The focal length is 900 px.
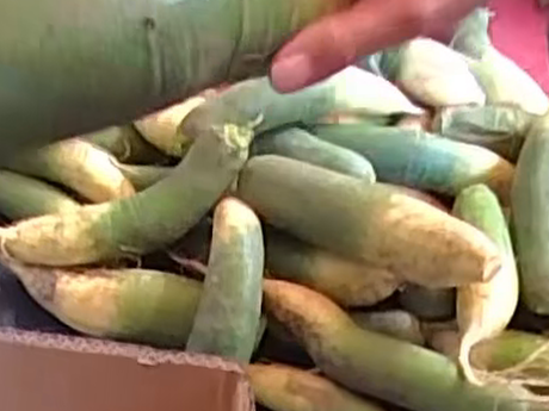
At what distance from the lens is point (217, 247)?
73.6 centimetres

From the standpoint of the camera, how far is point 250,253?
2.388 feet

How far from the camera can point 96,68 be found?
0.910ft

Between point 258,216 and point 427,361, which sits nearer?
point 427,361

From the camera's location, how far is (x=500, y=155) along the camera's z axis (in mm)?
880

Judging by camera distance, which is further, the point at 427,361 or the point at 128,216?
the point at 128,216

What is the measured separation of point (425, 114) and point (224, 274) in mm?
329

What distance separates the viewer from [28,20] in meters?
0.267

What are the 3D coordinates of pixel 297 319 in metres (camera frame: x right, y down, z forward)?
(0.019, 0.094, 0.734)

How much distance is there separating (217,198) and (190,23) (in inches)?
19.62

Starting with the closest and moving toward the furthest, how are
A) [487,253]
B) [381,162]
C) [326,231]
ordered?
[487,253] < [326,231] < [381,162]

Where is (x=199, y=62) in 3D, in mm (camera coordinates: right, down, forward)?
(-25, -47, 297)

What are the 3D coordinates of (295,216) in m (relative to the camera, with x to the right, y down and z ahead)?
(0.017, 0.009, 0.751)

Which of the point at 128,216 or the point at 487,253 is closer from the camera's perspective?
the point at 487,253

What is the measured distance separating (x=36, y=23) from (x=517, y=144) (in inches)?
27.61

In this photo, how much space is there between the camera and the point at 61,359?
1.066 ft

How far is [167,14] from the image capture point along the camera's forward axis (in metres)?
0.289

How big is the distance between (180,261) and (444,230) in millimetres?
239

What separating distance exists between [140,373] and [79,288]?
44.4cm

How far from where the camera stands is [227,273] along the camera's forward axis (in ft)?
2.319

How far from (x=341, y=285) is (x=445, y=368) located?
12.6cm

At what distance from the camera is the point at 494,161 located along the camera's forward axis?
876 mm

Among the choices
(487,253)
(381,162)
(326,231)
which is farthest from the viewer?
(381,162)
